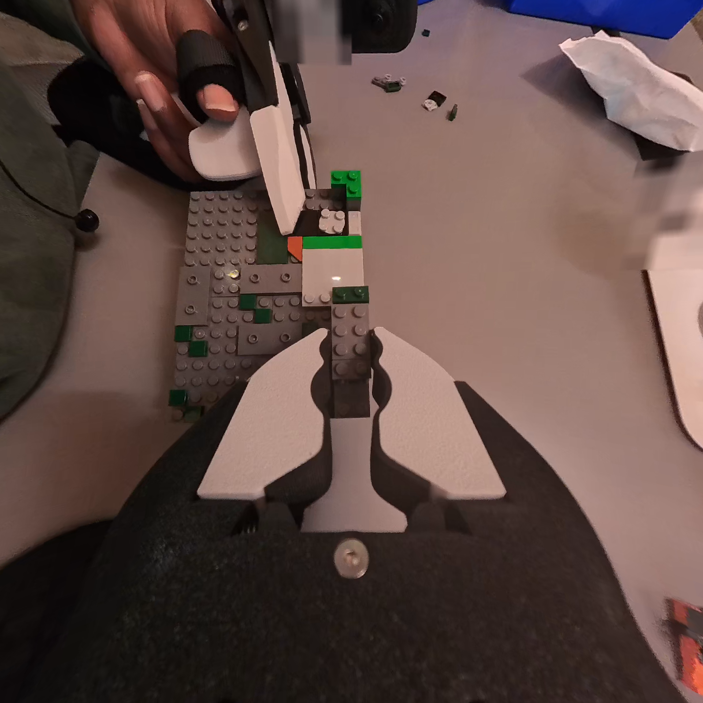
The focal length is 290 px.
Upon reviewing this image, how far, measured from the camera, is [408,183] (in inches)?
11.27

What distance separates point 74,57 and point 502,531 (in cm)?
63.4

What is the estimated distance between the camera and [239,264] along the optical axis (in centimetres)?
15.8

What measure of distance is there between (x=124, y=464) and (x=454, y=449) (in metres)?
0.20

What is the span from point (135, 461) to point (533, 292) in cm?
33.1

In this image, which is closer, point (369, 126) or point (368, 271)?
point (368, 271)

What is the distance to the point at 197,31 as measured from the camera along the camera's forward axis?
13.8cm

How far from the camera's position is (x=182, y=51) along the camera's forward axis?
0.457ft

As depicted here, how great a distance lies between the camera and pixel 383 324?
23.6 centimetres

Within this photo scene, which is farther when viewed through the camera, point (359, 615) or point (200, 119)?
point (200, 119)

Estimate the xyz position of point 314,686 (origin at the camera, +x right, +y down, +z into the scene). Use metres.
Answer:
(-0.005, 0.043, 0.038)

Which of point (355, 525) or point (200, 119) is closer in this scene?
point (200, 119)

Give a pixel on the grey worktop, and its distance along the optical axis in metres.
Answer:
[494, 266], 0.268 metres

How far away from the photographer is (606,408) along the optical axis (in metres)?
0.24

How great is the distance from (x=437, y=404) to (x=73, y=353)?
0.24 m

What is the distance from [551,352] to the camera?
0.25 metres

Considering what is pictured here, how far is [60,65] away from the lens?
28.3 centimetres

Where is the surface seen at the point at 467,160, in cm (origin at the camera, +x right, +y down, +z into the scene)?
(12.0, -19.8, 30.6)
